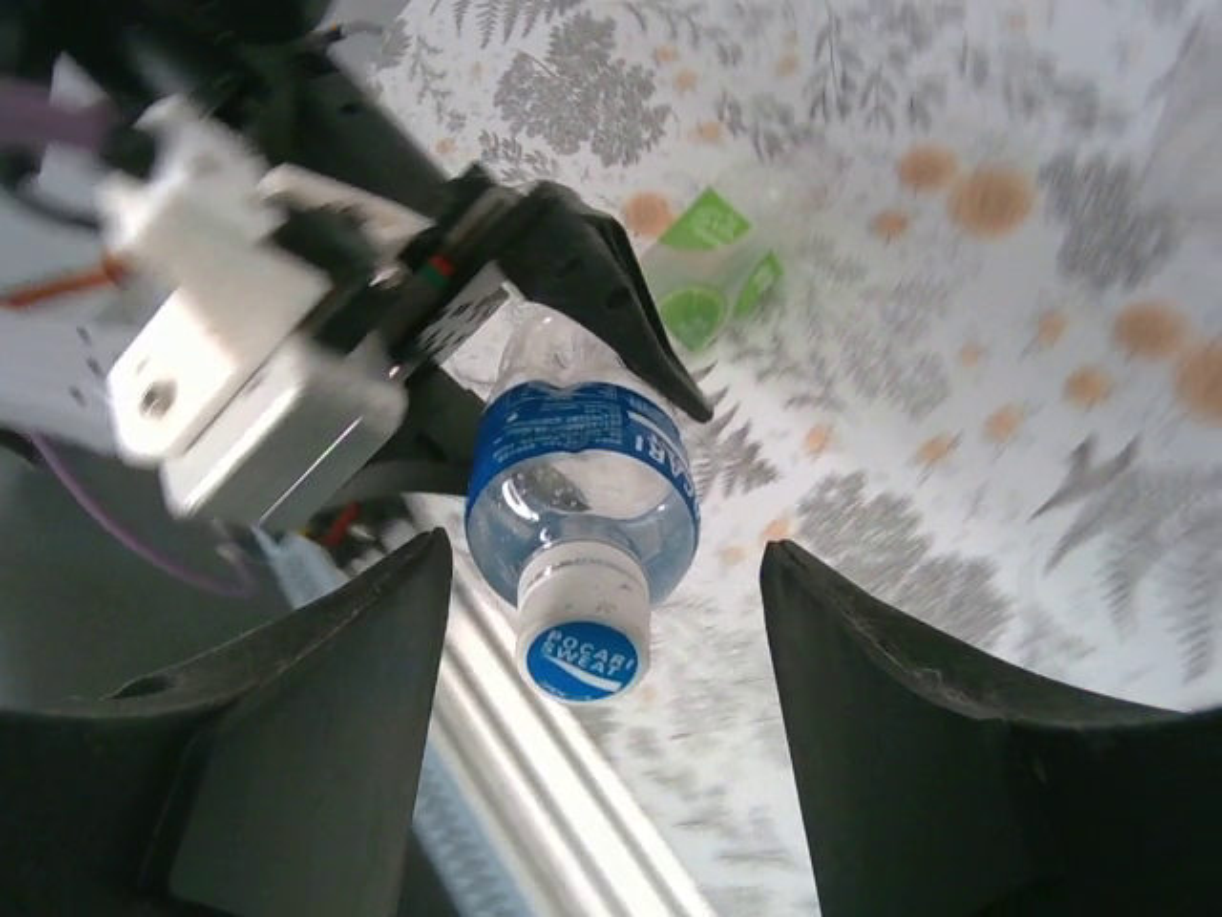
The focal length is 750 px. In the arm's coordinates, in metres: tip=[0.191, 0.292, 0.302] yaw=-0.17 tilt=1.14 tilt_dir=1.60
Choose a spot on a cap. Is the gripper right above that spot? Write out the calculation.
Cap: pixel (581, 654)
Going straight down, the gripper lands at: (691, 572)
Gap right in the picture: about -0.012 m
Gap up in the picture: about -0.020 m
Picture right, in the arm's axes = (cos(yaw), sin(yaw)) = (cos(-0.17), sin(-0.17)) = (0.986, -0.169)
Picture up, in the arm's axes = (-sin(yaw), cos(yaw)) = (0.169, 0.986)
Move = gap right * picture right + gap up * picture up = -0.012 * (0.986, -0.169) + (-0.020) * (0.169, 0.986) = (-0.015, -0.018) m
Goal = tip + move = (0.191, 0.292) + (-0.015, -0.018) = (0.176, 0.274) m
Length of the move = sqrt((-0.015)^2 + (-0.018)^2) = 0.023 m
Lined up (within 0.02 m)? 0.023 >= 0.02, so no
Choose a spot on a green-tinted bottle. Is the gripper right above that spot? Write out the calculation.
Green-tinted bottle: pixel (711, 258)
Going straight down, the gripper lands at: (691, 572)
Gap right in the picture: about -0.042 m (measured parallel to the ground, though from here the point appears right of the landing spot)
Gap up in the picture: about 0.184 m
Picture right, in the arm's axes = (cos(yaw), sin(yaw)) = (cos(-0.17), sin(-0.17)) = (0.986, -0.169)
Picture up, in the arm's axes = (-sin(yaw), cos(yaw)) = (0.169, 0.986)
Move = gap right * picture right + gap up * picture up = -0.042 * (0.986, -0.169) + 0.184 * (0.169, 0.986) = (-0.010, 0.189) m
Goal = tip + move = (0.191, 0.292) + (-0.010, 0.189) = (0.181, 0.481) m
Length of the move = sqrt((-0.010)^2 + 0.189^2) = 0.189 m
Lined up (within 0.02 m)? 0.189 >= 0.02, so no
